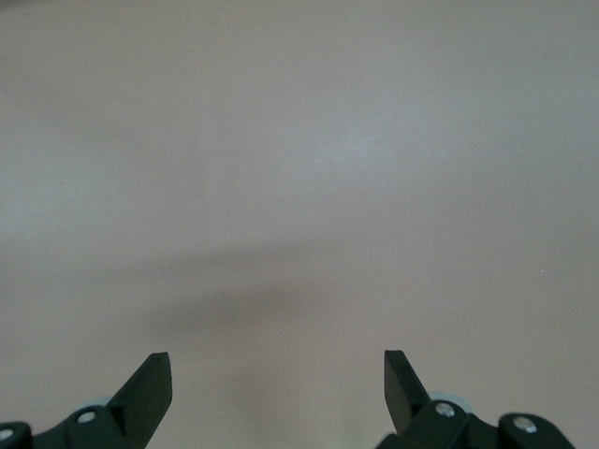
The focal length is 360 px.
Input: how far away is point (x=554, y=151) from the camera in this shot
(in centimeters) Number only.
Output: 62.0
Input: camera to point (x=512, y=398) distance pls
(in centimeters) Number only.
Output: 67.2
Input: What is the depth value of point (x=406, y=166)? (in centimeters) Number only.
Output: 63.0
Input: Tell me the distance between the camera and point (x=364, y=392). (in centimeters) Number only.
Output: 68.0
Input: How far back from the lens is point (x=250, y=327)? (in centimeters) Number only.
Output: 67.1
Input: Point (x=92, y=348): less than 160 centimeters from camera? Answer yes or no.
Output: Yes.
Input: What distance separates point (x=89, y=162) from the camera? (in centimeters) Number only.
Output: 64.4
Input: In the actual world, point (x=89, y=162) is how far from point (x=250, y=327)? (in centimeters) Number only.
Output: 41.7
